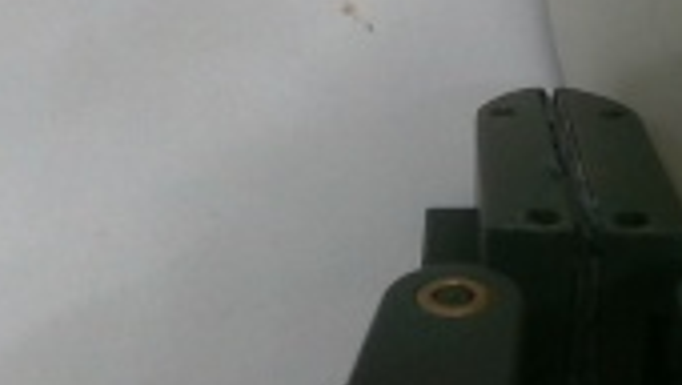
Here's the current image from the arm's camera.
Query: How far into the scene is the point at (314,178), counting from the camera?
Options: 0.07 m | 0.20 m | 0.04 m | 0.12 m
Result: 0.12 m
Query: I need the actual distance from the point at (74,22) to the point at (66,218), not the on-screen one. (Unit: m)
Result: 0.03 m.
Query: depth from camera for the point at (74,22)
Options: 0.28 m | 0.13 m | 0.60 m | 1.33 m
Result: 0.13 m
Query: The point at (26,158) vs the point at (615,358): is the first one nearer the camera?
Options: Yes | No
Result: No
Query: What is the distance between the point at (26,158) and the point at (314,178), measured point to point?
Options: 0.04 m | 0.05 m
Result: 0.04 m
